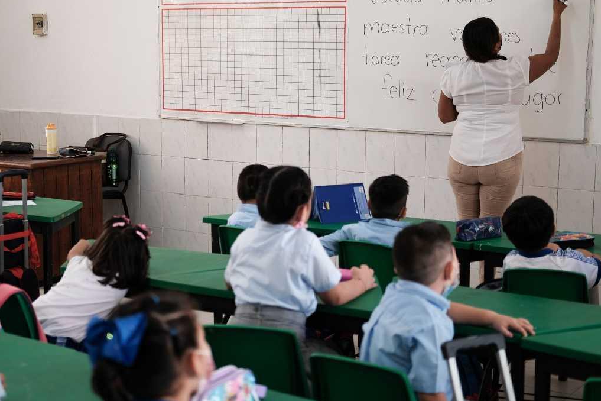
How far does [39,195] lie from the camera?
6.06m

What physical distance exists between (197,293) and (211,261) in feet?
1.41

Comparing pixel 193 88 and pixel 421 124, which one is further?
pixel 193 88

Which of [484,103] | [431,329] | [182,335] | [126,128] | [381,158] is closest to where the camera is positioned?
[182,335]

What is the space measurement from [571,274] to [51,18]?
5732 mm

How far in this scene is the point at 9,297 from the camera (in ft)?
9.35

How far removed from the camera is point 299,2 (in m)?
6.12

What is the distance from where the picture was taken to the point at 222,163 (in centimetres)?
675

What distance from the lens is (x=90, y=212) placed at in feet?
21.6

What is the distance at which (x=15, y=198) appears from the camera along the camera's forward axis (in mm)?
5188

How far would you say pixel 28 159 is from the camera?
619 centimetres

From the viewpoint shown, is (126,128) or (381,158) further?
(126,128)

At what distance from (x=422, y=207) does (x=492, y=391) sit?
2.58 m

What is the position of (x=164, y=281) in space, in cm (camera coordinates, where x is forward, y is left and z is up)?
(345, 56, -33)

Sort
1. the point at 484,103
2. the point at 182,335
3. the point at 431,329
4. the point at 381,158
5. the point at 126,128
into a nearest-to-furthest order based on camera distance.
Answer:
the point at 182,335 < the point at 431,329 < the point at 484,103 < the point at 381,158 < the point at 126,128

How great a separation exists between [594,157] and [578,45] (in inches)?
27.3

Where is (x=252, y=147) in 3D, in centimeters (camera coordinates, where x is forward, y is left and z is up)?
(657, 38, 42)

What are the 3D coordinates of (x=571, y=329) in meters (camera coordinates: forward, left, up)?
(2.70, -0.88, -0.42)

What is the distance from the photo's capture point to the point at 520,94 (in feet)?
16.3

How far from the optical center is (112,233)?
11.0 feet

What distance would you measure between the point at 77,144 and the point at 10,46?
47.5 inches

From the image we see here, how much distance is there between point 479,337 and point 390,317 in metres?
0.28

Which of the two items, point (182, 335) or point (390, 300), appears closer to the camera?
point (182, 335)
